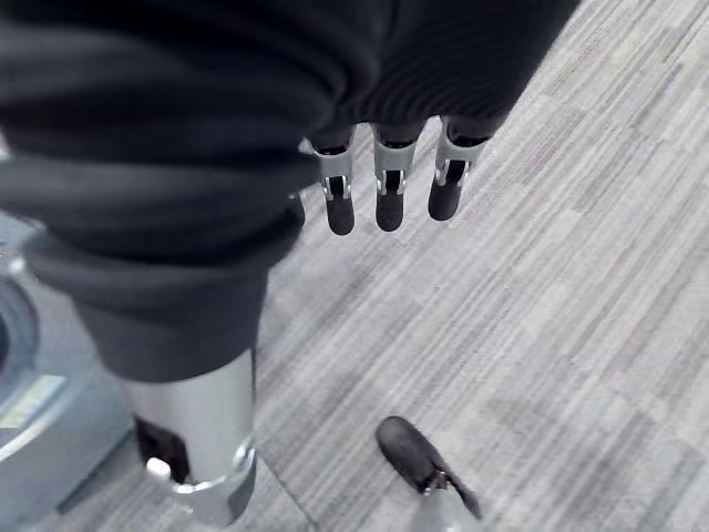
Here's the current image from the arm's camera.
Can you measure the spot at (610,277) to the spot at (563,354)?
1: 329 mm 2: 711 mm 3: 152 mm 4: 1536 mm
3
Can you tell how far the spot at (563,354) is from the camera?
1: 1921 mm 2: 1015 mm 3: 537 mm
3
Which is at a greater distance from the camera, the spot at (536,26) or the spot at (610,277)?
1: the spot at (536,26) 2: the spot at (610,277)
2
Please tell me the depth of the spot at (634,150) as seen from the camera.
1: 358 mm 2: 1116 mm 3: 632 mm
3
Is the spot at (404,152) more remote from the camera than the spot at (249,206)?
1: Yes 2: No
1
